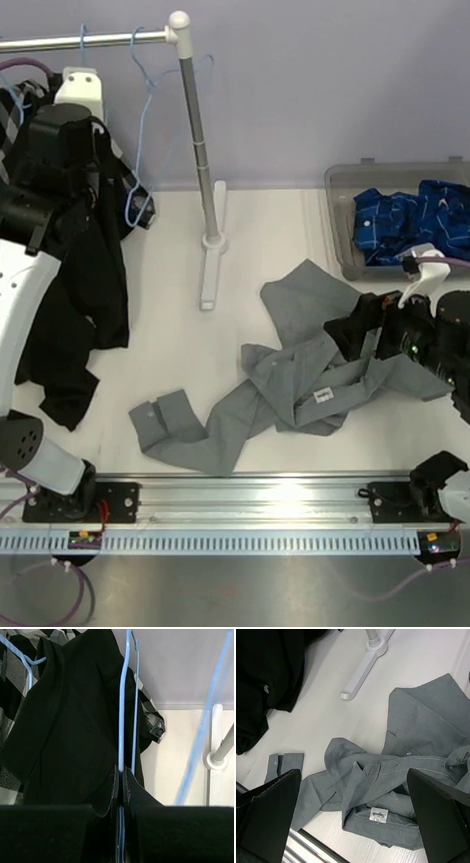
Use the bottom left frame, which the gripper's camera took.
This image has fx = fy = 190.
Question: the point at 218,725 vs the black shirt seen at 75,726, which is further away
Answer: the point at 218,725

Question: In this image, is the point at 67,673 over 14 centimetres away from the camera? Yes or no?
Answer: yes

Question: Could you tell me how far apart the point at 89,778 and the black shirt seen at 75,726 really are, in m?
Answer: 0.086 metres

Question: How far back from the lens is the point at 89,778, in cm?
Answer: 30.6 centimetres

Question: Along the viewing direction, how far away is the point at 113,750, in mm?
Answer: 356 millimetres

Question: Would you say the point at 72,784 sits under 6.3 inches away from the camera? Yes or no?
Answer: no

